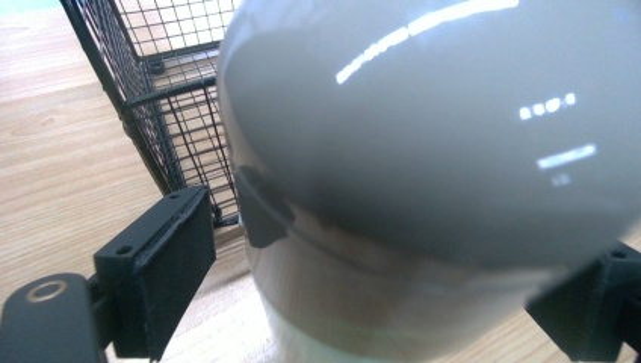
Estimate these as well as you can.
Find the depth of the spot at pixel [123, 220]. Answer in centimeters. 20.2
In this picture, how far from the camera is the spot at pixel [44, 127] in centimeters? 24.8
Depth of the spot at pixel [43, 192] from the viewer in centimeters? 21.2
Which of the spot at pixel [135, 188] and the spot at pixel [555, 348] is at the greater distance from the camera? spot at pixel [135, 188]
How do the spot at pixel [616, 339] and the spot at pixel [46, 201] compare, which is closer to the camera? spot at pixel [616, 339]
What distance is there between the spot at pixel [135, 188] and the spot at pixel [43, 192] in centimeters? 5.8
